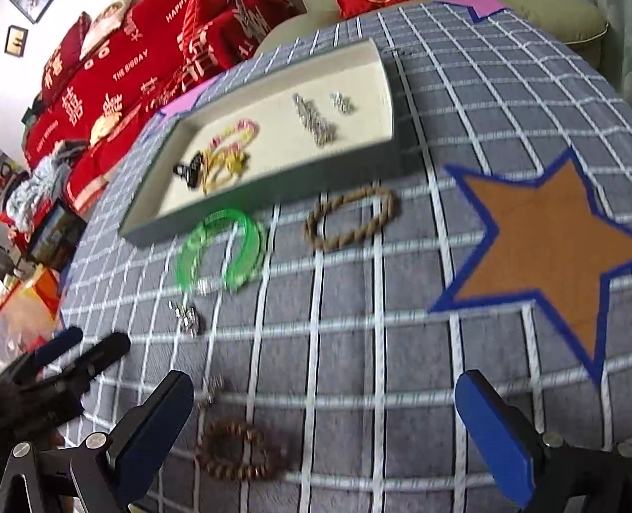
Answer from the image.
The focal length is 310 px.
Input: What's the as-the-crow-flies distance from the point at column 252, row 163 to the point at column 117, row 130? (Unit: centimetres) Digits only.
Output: 141.1
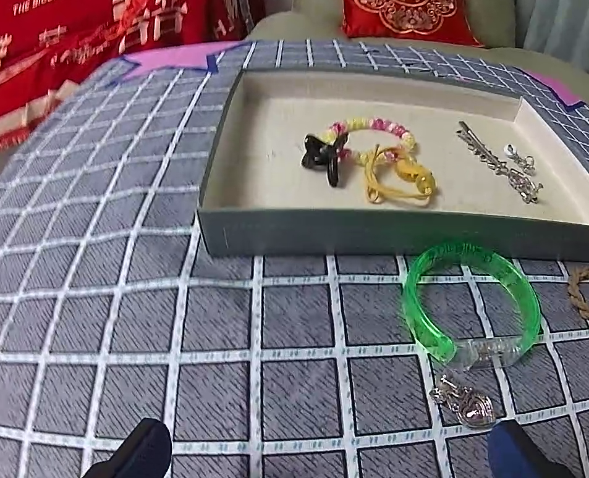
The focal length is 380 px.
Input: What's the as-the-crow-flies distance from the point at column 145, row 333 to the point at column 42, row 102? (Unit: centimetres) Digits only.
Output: 105.7
